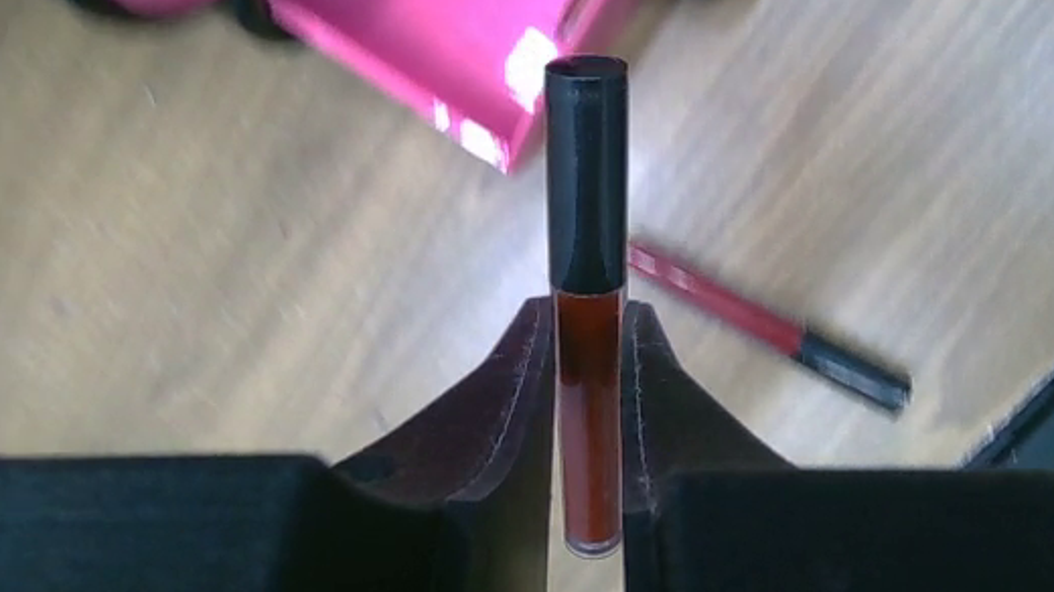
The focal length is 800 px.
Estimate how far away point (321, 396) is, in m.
0.310
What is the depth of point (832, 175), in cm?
25.6
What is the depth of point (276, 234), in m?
0.305
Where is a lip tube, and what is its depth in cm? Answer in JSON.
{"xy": [584, 86], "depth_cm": 11.4}
